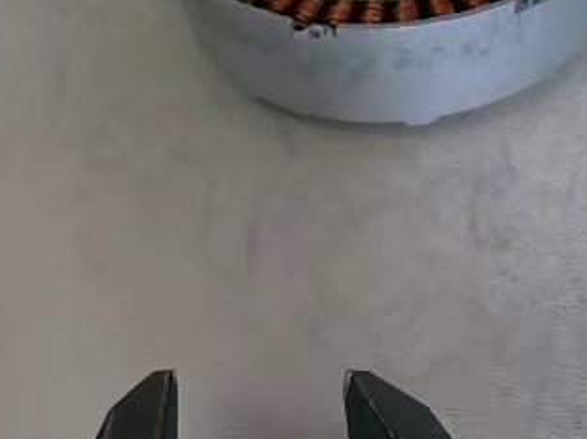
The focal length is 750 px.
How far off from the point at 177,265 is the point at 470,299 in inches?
2.10

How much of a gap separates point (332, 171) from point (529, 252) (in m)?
0.039

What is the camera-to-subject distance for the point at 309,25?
14.0 cm

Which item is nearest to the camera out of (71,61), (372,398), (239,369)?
(372,398)

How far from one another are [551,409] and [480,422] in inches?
0.44

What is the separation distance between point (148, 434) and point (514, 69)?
3.85 inches

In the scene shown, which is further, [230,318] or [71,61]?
[71,61]

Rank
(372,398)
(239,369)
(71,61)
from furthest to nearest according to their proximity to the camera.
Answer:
1. (71,61)
2. (239,369)
3. (372,398)

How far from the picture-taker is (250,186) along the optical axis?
0.497ft

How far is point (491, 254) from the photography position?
138 mm

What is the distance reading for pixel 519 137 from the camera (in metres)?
0.151

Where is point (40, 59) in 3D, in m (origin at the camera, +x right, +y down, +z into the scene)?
(-0.061, -0.039, 0.178)

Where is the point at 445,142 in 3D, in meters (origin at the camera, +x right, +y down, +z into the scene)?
(0.029, -0.015, 0.153)

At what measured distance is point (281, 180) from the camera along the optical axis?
0.151 metres

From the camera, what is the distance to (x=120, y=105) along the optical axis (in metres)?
0.167

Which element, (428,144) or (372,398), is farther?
(428,144)

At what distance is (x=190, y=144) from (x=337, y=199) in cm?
3.4

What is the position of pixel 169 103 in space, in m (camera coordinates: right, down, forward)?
(-0.027, -0.026, 0.166)

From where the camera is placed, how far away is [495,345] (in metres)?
0.128

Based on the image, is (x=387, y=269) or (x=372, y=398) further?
(x=387, y=269)

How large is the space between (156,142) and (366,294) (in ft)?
0.186

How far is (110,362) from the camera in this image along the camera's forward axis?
133mm

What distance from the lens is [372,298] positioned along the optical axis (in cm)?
13.6
